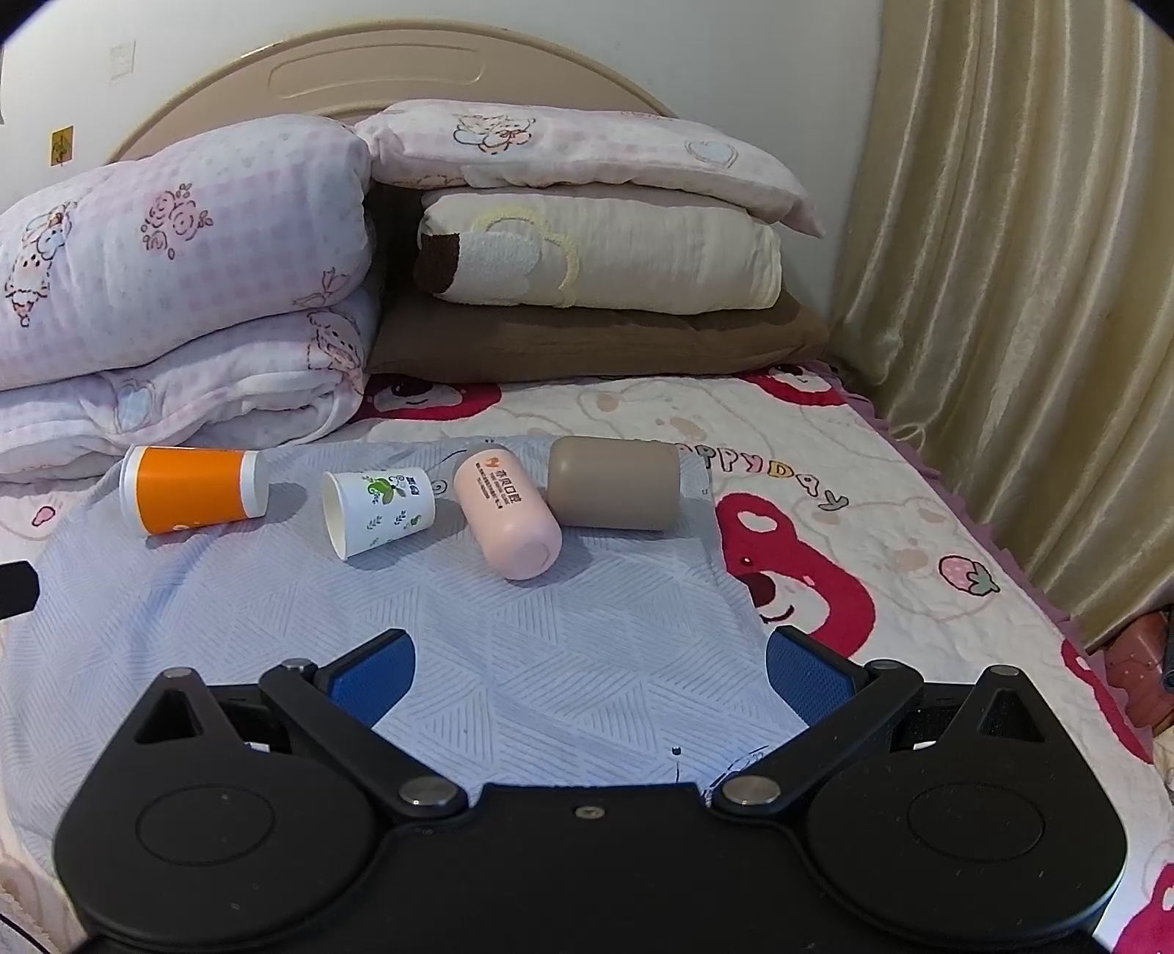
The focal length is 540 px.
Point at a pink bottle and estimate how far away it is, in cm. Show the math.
Position in the image: (515, 528)
Endpoints: (473, 534), (539, 494)
Apparent span = sqrt((539 - 473)**2 + (534 - 494)**2) = 77 px
Actual span ~ 5.8 cm
Distance = focal length * actual span / apparent span = 540 * 5.8 / 77 = 40.7 cm
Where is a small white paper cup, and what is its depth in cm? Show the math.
Position in the image: (373, 508)
Endpoints: (377, 470), (381, 544)
Apparent span = sqrt((381 - 377)**2 + (544 - 470)**2) = 74 px
Actual span ~ 5.7 cm
Distance = focal length * actual span / apparent span = 540 * 5.7 / 74 = 41.6 cm
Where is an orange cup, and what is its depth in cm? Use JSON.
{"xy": [169, 488], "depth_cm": 36.4}
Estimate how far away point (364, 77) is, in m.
0.68
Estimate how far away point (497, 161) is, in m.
0.53
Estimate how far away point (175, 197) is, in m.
0.34
